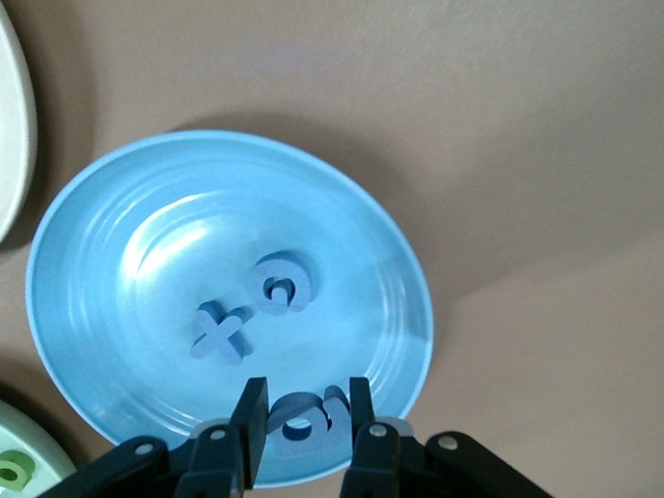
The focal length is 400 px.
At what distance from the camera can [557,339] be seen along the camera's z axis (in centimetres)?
21.9

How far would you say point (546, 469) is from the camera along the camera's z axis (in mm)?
252

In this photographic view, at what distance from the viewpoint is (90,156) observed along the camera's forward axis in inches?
7.59

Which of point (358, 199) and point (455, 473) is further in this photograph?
point (358, 199)

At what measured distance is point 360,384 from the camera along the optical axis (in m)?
0.149

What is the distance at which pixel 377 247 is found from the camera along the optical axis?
18.9 cm

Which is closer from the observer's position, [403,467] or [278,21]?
[403,467]

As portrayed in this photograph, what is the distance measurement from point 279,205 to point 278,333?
0.069 meters

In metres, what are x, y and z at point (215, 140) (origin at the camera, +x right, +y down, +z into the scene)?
(-0.048, -0.045, 0.162)

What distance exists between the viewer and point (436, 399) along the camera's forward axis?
236 mm

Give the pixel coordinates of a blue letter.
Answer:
[306,423]

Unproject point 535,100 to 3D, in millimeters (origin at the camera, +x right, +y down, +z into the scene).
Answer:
(89, -67, 177)

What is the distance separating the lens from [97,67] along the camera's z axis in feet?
0.586

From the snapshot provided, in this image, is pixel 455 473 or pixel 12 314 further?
pixel 12 314

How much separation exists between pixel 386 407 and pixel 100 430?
6.01 inches

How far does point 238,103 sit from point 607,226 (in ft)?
0.613

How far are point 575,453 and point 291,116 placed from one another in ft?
0.854

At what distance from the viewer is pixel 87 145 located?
0.191 meters
